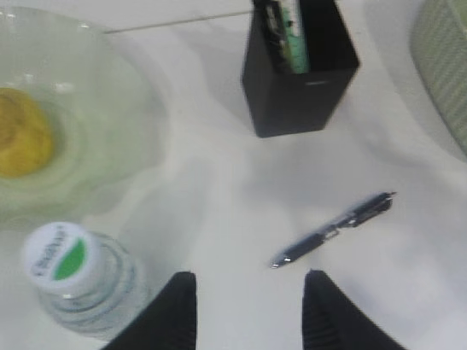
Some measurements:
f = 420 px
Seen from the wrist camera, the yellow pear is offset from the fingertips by 18.1cm left.
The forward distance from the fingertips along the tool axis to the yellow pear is 21.2cm.
